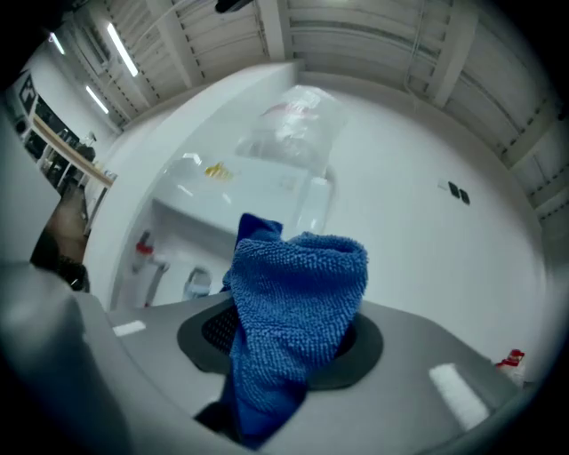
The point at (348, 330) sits 6.0 centimetres from the camera.
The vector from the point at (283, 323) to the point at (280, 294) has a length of 1.6 centimetres.
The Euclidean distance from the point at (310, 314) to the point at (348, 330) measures 2.6 centimetres.
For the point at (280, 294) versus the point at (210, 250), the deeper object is the point at (210, 250).
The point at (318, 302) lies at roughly 6.6 centimetres from the camera.
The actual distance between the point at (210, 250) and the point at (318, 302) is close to 14.6 centimetres.
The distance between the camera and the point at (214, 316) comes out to 6.1 centimetres.
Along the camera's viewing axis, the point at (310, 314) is 6.4 centimetres out.
